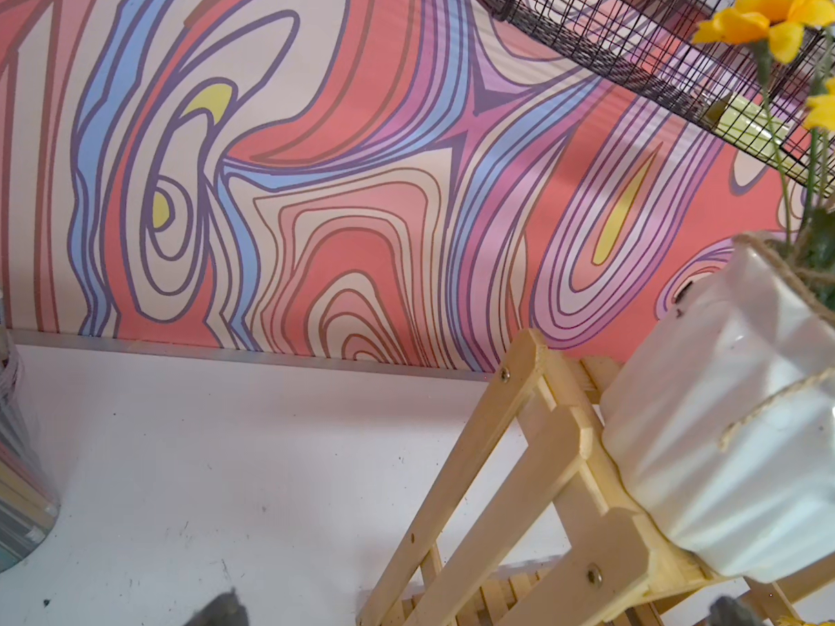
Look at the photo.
| the shelves @ x=625, y=547 horizontal offset from tool tip (m; positive means left) | -0.046 |
| required vertical end effector shift to the sunflower pots @ x=763, y=438, wrist frame (m; count up as positive) | 0.012 |
